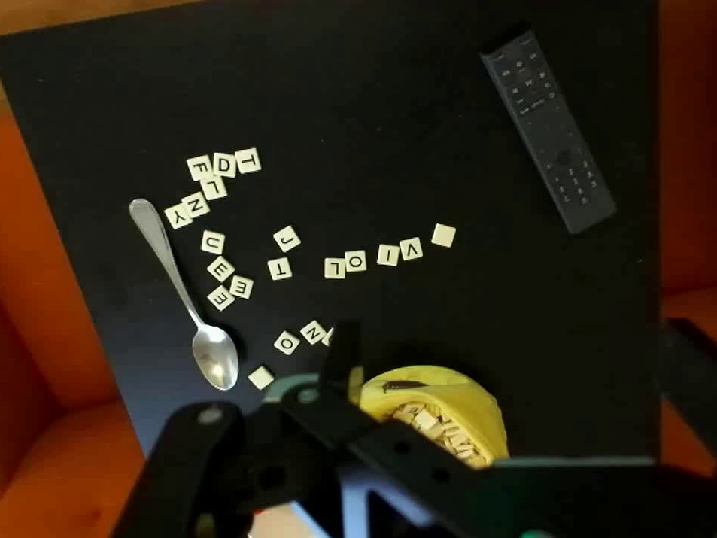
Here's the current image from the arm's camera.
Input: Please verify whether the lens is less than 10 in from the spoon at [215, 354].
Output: no
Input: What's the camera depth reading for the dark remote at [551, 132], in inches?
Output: about 17.8 in
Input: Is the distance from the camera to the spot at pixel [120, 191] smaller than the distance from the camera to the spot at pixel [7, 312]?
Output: yes
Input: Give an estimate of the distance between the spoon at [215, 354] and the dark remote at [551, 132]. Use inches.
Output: about 14.5 in
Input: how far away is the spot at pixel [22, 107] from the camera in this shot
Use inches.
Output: about 19.2 in
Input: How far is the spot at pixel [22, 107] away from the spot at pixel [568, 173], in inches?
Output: about 18.2 in
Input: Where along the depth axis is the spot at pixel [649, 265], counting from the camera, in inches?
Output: about 19.7 in
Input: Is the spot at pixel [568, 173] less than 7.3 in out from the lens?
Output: no
